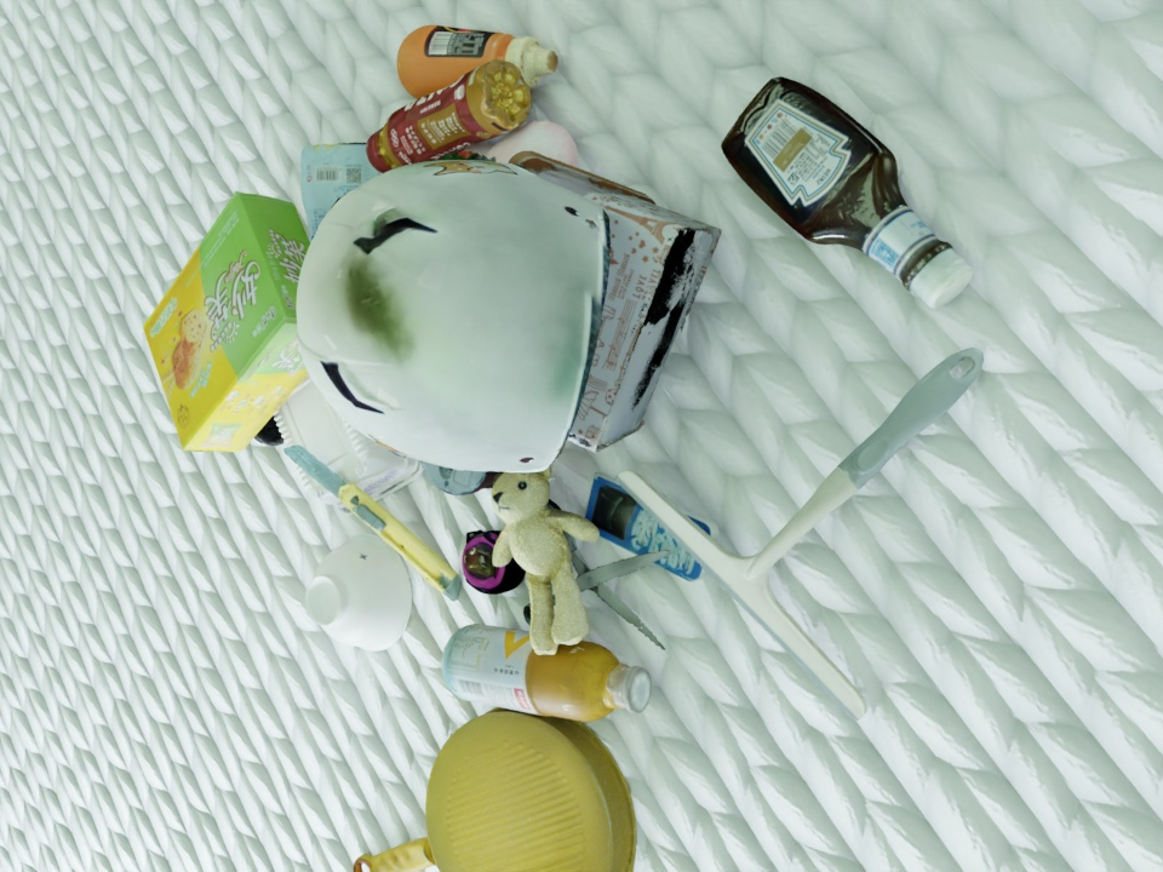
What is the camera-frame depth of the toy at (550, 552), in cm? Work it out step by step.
Edge pixels: (545, 470), (545, 654)
Physical size across the view ≈ 14.9 cm
Size in pixels = 654 - 470 = 184 px
Focal length ≈ 1110 px
Depth = focal length × physical size / size in pixels = 1110 × 14.9 / 184 = 89.9 cm
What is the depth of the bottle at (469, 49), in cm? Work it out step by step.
Edge pixels: (396, 70), (556, 53)
Physical size across the view ≈ 13.9 cm
Size in pixels = √((556 - 396)² + (70 - 53)²) = 161 px
Depth = focal length × physical size / size in pixels = 1110 × 13.9 / 161 = 95.8 cm
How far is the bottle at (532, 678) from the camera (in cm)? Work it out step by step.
Edge pixels: (442, 660), (650, 691)
Physical size across the view ≈ 17.6 cm
Size in pixels = √((650 - 442)² + (691 - 660)²) = 210 px
Depth = focal length × physical size / size in pixels = 1110 × 17.6 / 210 = 93.0 cm
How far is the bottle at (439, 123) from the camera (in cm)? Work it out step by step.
Edge pixels: (370, 164), (526, 83)
Physical size across the view ≈ 15.2 cm
Size in pixels = √((526 - 370)² + (164 - 83)²) = 176 px
Depth = focal length × physical size / size in pixels = 1110 × 15.2 / 176 = 95.9 cm
